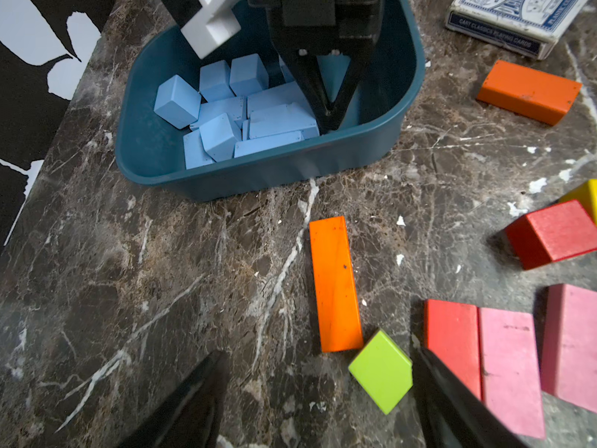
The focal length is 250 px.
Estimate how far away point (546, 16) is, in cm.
20.3
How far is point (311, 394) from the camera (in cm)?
17.7
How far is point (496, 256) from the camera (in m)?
0.177
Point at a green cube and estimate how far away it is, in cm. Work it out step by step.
Position in the image: (380, 370)
Edge pixels: (364, 389), (404, 353)
Apparent size = sqrt((404 - 364)^2 + (389 - 353)^2) = 54 px
Physical size: about 3.0 cm
Depth = focal length * physical size / apparent size = 250 * 3.0 / 54 = 13.9 cm
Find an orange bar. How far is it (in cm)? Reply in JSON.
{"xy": [334, 283], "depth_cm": 18.3}
